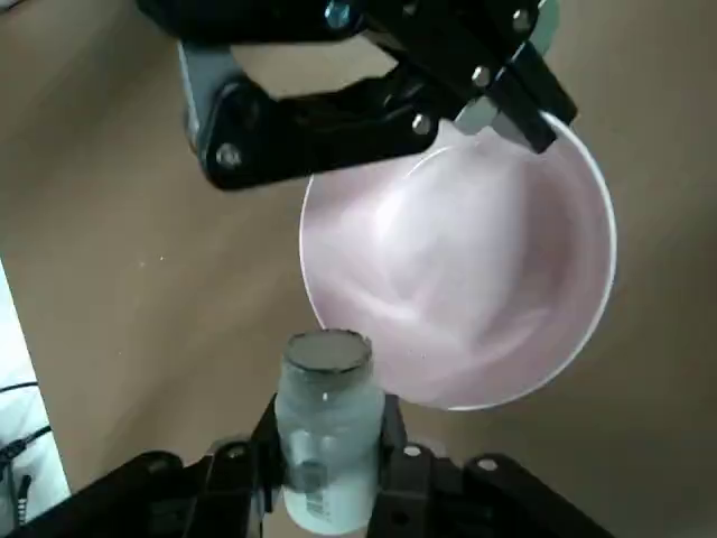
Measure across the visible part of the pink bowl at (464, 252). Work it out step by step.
True span ~ 12.1 cm
Edge pixels: (323, 325), (612, 207)
Span in the image = sqrt((612 - 323)**2 + (325 - 207)**2) = 312 px
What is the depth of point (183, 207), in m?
0.42
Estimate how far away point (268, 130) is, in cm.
9.5
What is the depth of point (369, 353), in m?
0.12
